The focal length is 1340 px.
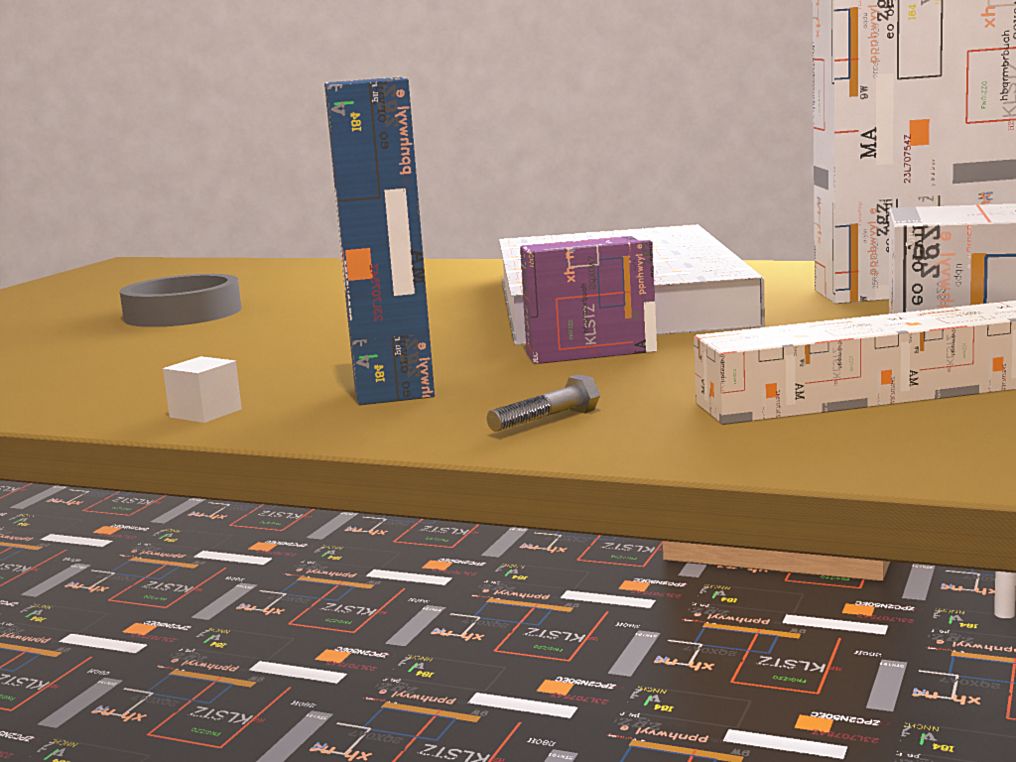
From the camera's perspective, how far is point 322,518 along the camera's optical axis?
100.46 inches

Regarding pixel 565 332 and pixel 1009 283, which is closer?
pixel 1009 283

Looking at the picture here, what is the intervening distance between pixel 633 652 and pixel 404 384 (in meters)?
1.24

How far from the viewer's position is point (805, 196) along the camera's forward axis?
434.5 centimetres

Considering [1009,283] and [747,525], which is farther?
[1009,283]

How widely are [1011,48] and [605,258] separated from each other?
0.33 meters

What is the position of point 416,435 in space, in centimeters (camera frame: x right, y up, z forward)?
(-4.9, -2.9, 71.0)

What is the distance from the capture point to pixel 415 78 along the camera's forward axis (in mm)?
4175

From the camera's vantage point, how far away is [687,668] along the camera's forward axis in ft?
6.13

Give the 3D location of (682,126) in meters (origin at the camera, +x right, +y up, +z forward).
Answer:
(0.553, 0.808, 4.263)

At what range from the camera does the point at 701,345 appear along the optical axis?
0.71m

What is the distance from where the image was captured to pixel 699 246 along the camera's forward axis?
3.348ft

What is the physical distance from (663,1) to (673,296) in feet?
11.41

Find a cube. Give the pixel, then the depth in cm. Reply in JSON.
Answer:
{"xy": [202, 389], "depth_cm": 75.8}

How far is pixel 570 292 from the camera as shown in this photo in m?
0.83

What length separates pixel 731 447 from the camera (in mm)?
654

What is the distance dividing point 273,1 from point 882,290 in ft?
11.37

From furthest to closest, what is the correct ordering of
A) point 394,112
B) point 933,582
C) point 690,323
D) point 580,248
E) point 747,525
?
point 933,582 > point 690,323 > point 580,248 > point 394,112 > point 747,525
